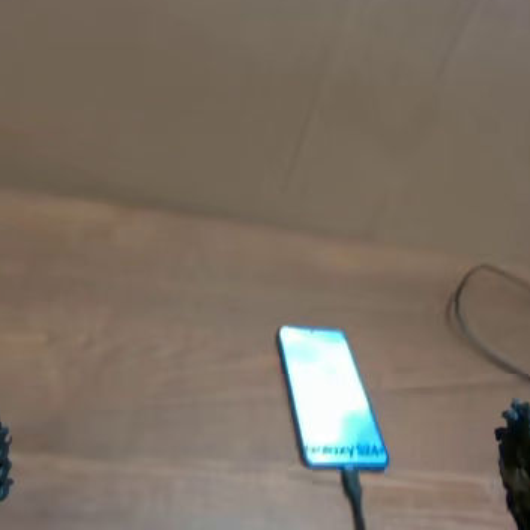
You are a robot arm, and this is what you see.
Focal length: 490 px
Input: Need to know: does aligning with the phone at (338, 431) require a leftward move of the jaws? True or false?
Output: False.
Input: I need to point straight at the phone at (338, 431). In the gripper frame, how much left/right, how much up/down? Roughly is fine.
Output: Go 0.08 m right and 0.25 m down.
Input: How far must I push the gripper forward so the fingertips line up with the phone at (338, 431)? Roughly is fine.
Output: About 0.24 m, forward only.
